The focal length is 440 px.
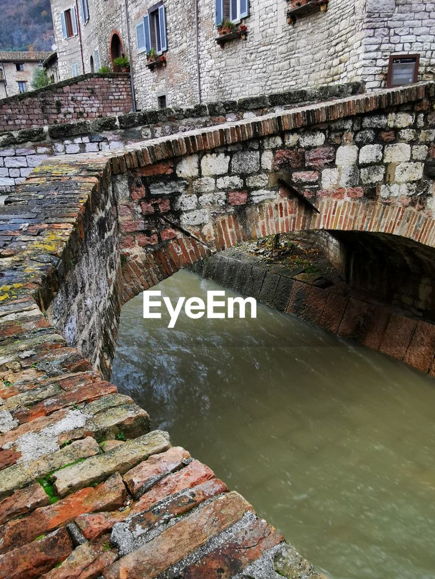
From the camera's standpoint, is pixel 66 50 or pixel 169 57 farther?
pixel 66 50

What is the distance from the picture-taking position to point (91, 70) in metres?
21.0

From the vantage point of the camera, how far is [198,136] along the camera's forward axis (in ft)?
12.0

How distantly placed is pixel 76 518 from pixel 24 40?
77753 millimetres

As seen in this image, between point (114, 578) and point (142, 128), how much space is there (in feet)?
20.5

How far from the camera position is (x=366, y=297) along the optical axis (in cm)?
673

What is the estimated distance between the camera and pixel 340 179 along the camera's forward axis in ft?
13.8

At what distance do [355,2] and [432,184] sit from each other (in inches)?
182

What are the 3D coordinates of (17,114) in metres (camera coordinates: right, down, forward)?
(-5.29, -4.61, 11.47)

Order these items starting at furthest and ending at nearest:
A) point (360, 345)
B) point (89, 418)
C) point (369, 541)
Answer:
point (360, 345) → point (369, 541) → point (89, 418)

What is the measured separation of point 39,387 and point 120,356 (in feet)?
17.4

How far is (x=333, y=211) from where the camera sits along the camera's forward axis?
4.28 metres

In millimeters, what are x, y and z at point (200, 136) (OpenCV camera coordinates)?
(-145, -1271, 3669)

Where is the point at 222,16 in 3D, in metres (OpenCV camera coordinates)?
(0.11, -6.63, 10.84)

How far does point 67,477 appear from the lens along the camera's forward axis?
108 cm

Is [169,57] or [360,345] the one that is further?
[169,57]

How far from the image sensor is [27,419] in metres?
1.29

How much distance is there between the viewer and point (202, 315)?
812 centimetres

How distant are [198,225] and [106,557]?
3.23 meters

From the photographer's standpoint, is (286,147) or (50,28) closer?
(286,147)

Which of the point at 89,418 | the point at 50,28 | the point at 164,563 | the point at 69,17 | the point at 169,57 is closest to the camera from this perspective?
the point at 164,563

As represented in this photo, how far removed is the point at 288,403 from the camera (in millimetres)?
5330

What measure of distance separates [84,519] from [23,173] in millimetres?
6230
